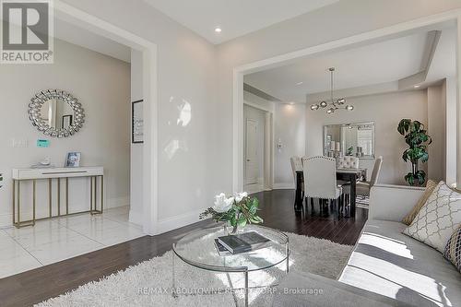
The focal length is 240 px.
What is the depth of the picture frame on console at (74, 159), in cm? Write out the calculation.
Endpoints: (73, 151), (73, 167)
True size ≈ 26.6 cm
Size in the image = 167 - 151 = 16 px
Distance = focal length · true size / size in the image = 240 · 26.6 / 16 = 399.0 cm
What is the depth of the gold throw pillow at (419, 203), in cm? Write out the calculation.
Endpoints: (433, 180), (406, 224)
True size ≈ 44.1 cm
Size in the image = √((433 - 406)² + (224 - 180)²) = 52 px
Distance = focal length · true size / size in the image = 240 · 44.1 / 52 = 203.5 cm
